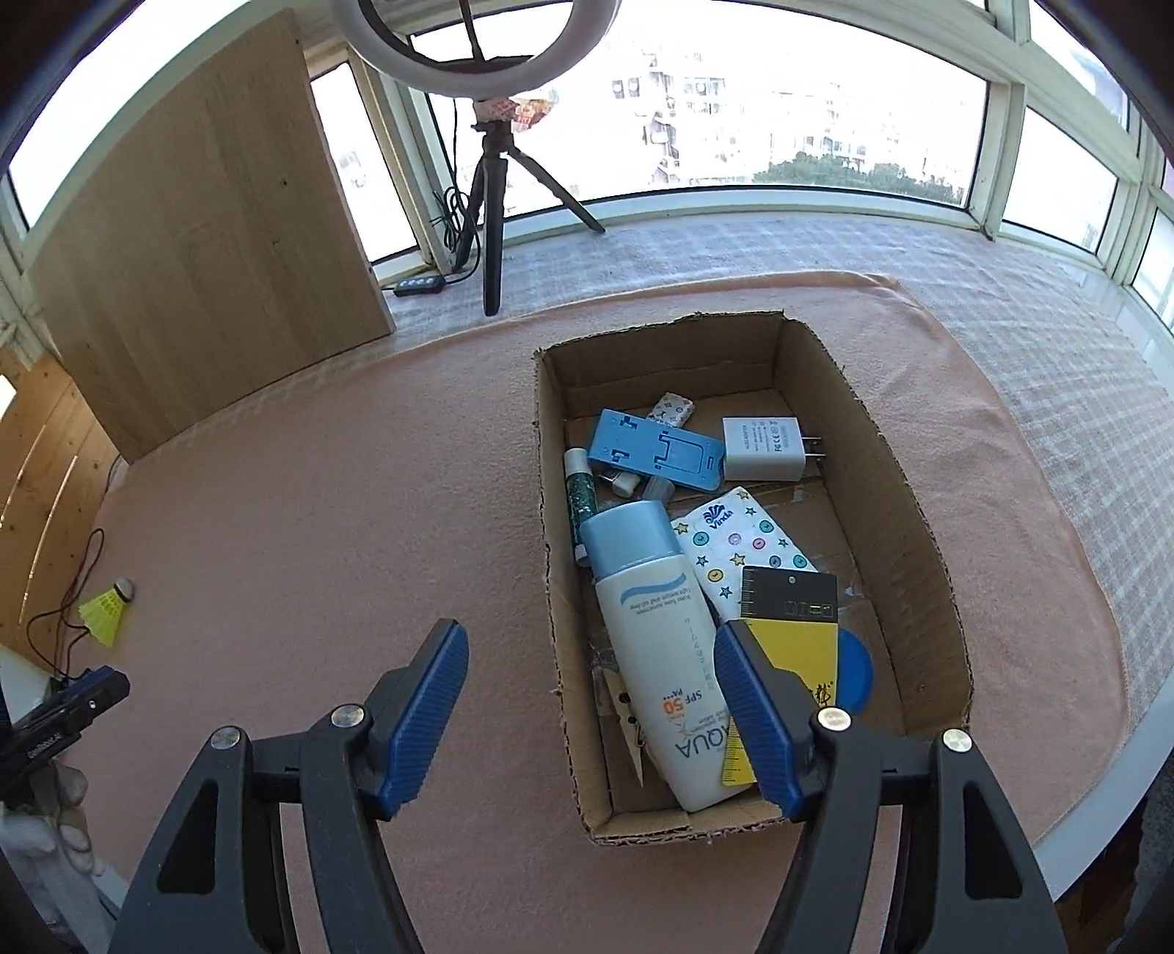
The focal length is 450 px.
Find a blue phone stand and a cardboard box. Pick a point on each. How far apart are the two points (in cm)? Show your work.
Blue phone stand: pixel (652, 448), depth ≈ 26.1 cm
Cardboard box: pixel (894, 474), depth ≈ 18.5 cm
Offset in the image plane ≈ 11.4 cm
Depth offset = 26.1 - 18.5 = 7.6 cm
Distance = √(offset in the image plane² + depth offset²) = √(11.4² + 7.6²) = 13.7 cm
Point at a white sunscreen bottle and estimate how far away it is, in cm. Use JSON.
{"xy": [660, 661], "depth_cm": 18.0}
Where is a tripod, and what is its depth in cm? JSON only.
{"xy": [488, 184], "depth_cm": 33.7}
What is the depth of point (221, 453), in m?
0.381
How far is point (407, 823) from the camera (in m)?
0.187
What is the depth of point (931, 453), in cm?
25.4
